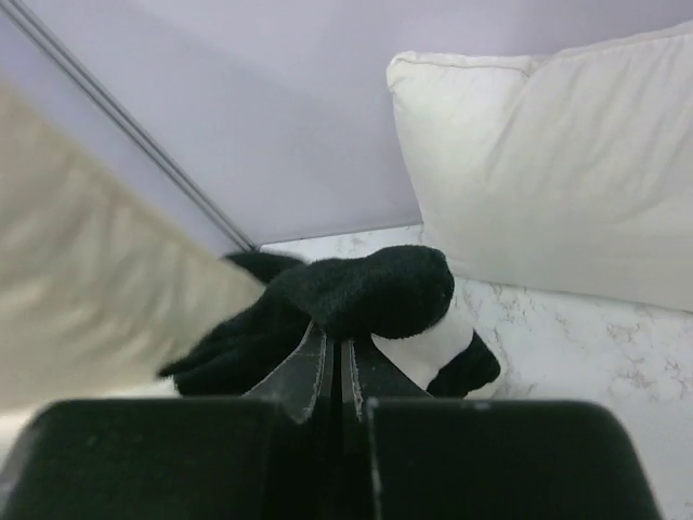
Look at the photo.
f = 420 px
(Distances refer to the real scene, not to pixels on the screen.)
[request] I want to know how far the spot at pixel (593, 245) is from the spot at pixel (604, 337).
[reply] Approximately 16.4 cm.
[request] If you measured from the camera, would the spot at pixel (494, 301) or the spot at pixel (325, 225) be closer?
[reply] The spot at pixel (494, 301).
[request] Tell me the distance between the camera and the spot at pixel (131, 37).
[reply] Approximately 77.3 cm.
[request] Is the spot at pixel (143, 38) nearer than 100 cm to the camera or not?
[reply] Yes.
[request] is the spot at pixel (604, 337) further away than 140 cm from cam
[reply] No.
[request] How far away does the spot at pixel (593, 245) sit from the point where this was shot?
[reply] Approximately 51.3 cm.
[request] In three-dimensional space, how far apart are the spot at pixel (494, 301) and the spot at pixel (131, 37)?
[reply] Approximately 80.9 cm.
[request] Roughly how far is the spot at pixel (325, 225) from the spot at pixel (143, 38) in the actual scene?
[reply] Approximately 54.2 cm.
